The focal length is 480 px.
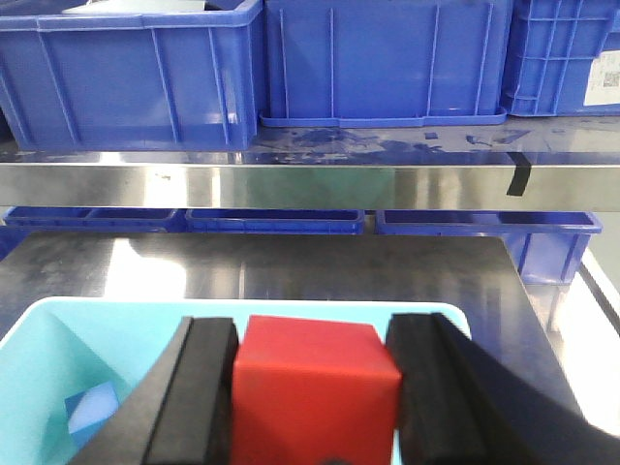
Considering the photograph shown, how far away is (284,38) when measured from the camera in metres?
0.66

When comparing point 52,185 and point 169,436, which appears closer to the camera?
point 169,436

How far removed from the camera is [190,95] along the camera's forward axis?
593mm

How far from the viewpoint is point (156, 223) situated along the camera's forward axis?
1.11 m

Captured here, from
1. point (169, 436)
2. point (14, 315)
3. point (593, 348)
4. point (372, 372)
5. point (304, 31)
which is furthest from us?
point (593, 348)

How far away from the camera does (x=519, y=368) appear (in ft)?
1.40

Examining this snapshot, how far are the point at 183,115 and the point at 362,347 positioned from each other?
0.55 metres

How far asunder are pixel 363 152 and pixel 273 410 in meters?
0.52

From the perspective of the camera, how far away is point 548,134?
64.8 cm

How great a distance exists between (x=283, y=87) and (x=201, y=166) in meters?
0.20

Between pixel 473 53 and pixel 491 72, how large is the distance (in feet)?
0.13

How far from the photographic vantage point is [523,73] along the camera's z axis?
2.220 ft

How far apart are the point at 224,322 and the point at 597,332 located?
117.9 cm

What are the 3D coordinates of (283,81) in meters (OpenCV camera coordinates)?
(-0.038, -0.194, 0.684)

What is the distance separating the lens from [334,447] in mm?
97

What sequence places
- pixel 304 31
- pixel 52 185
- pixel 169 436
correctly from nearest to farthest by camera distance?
pixel 169 436 < pixel 52 185 < pixel 304 31

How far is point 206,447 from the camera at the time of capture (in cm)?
7.2

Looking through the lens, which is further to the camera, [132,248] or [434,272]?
[132,248]

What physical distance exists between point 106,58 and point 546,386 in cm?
57.9

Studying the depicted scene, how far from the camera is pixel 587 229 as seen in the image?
105.0 centimetres

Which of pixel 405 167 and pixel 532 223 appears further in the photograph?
pixel 532 223

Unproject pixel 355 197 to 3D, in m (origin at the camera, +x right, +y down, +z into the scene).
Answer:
(0.054, -0.024, 0.565)

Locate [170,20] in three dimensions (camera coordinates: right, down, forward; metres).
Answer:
(-0.156, -0.220, 0.539)
